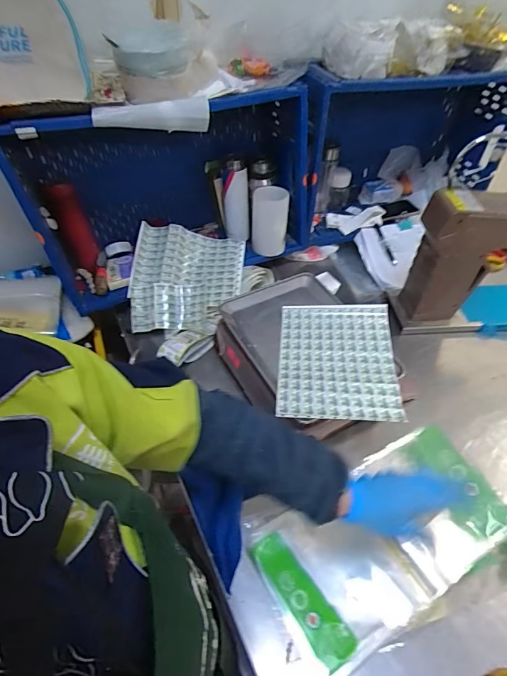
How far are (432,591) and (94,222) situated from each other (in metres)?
1.003

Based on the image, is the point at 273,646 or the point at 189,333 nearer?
the point at 273,646

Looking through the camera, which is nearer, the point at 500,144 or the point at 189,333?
the point at 189,333

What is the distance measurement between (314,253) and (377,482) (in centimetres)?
74.1

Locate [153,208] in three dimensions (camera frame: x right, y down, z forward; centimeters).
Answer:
(-25.6, -33.2, 102.9)

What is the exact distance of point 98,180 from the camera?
942 millimetres

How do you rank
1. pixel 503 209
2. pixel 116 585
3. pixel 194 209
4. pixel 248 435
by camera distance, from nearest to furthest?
1. pixel 116 585
2. pixel 248 435
3. pixel 503 209
4. pixel 194 209

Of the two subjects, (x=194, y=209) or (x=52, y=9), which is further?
(x=194, y=209)

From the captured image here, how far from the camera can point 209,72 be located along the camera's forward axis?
2.533ft

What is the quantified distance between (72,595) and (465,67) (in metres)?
1.183

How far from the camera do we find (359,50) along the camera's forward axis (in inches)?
32.14

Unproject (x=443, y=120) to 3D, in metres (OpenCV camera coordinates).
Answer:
(0.548, -0.628, 1.158)

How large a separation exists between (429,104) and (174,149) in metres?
0.716

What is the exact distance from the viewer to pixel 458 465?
1.979 ft

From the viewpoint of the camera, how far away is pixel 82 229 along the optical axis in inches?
35.95

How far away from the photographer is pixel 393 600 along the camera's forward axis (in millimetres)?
576

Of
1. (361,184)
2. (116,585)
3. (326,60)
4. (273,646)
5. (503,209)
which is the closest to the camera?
(116,585)

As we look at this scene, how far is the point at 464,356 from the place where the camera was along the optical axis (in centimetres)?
90.3

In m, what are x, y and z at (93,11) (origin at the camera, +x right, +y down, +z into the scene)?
(-0.292, -0.595, 0.731)

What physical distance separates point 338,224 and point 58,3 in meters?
0.778

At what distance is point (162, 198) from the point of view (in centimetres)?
102.0

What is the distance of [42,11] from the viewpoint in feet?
1.948

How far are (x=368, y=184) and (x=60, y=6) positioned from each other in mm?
916
